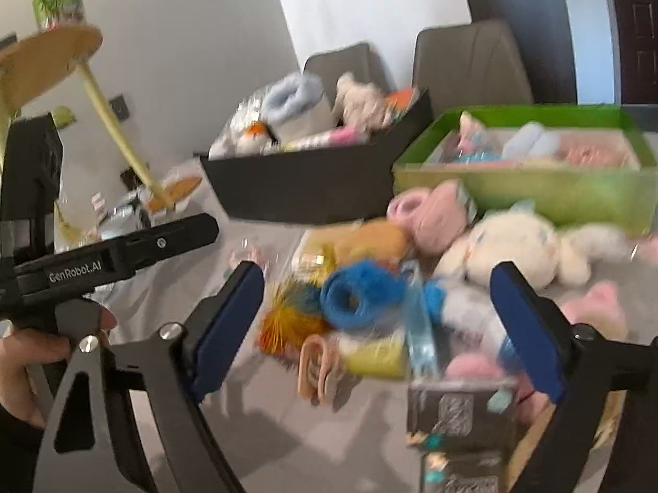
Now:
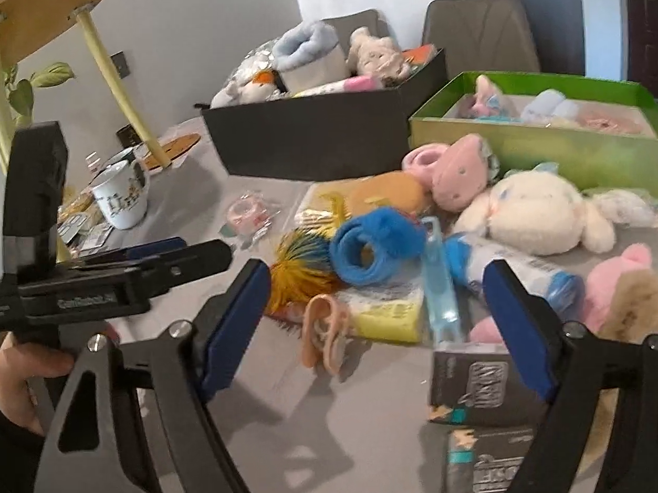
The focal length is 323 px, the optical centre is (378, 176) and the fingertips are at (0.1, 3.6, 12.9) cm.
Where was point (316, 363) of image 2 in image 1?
[312, 397]
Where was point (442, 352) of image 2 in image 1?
[414, 388]
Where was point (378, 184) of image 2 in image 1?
[363, 234]
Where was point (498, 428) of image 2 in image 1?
[468, 452]
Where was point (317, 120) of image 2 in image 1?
[307, 171]
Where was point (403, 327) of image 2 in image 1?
[387, 364]
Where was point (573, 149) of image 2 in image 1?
[549, 186]
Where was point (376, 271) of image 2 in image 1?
[361, 316]
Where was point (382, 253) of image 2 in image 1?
[364, 300]
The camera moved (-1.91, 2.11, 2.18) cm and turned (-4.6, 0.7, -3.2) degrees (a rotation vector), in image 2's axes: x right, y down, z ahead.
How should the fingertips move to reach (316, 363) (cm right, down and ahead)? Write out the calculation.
In image 1: (312, 397)
Lens distortion: too large to triangulate
Depth ≈ 18.5 cm
Right of the camera ≈ -4.2 cm
Down from the camera ≈ 12.4 cm
From the fingertips = (right, down, depth) - fingertips = (-4.2, 12.4, 18.5) - (0.1, 3.6, 12.9) = (-4.3, 8.8, 5.6) cm
Would the fingertips close on that exact spot? no
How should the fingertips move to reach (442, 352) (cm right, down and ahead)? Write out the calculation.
In image 1: (414, 388)
Lens distortion: too large to triangulate
Depth ≈ 14.1 cm
Right of the camera ≈ 3.2 cm
Down from the camera ≈ 8.7 cm
From the fingertips = (right, down, depth) - fingertips = (3.2, 8.7, 14.1) - (0.1, 3.6, 12.9) = (3.1, 5.1, 1.2) cm
Would the fingertips close on that exact spot? no
